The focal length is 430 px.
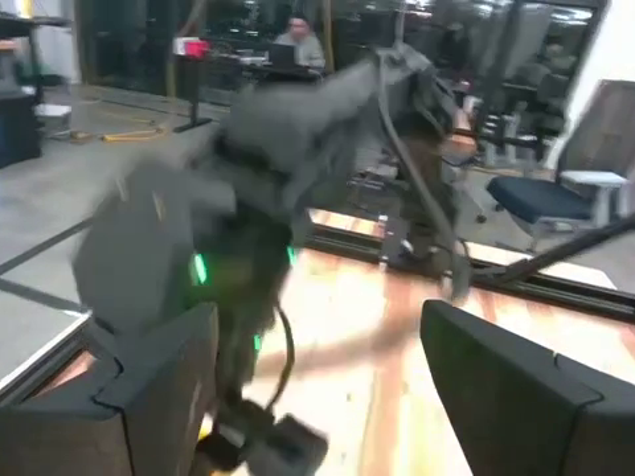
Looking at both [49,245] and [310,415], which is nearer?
[310,415]

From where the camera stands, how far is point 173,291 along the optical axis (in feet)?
0.592

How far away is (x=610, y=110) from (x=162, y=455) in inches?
107.00

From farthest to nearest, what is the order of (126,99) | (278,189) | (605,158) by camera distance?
(126,99) > (605,158) > (278,189)

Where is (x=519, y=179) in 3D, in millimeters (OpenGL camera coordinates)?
(1101, 322, -2428)

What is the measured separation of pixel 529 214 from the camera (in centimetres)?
208.7

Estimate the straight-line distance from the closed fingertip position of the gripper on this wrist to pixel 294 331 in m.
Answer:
0.473

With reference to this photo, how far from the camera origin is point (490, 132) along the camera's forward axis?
7.170 feet

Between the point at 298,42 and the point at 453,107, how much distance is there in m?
3.775

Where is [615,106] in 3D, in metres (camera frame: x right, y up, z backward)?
(1.473, 0.651, -2.221)

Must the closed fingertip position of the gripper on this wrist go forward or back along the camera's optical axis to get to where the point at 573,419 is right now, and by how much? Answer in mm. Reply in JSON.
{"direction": "back", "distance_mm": 49}

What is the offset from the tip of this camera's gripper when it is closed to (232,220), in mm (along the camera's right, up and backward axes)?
(-45, 29, -103)

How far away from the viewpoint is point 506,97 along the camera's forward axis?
2.396 metres

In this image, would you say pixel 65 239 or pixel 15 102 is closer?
pixel 65 239

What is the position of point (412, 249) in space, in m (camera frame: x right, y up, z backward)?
(0.160, -0.019, -0.746)

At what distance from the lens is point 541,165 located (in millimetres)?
2636

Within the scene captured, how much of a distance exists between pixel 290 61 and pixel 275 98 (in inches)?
156.39

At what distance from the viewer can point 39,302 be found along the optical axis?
71.64 inches

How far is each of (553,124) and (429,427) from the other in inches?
62.39

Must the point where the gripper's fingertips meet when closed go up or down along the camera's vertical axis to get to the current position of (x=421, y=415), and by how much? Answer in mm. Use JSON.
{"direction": "down", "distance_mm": 174}

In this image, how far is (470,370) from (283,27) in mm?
4699

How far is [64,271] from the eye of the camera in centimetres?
205.2

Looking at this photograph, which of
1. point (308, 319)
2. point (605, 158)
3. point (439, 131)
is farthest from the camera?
point (605, 158)

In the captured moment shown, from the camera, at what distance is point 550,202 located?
84.69 inches

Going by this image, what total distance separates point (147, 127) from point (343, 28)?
2202 mm

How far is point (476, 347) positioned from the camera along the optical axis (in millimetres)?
83

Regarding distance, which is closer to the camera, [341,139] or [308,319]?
[341,139]
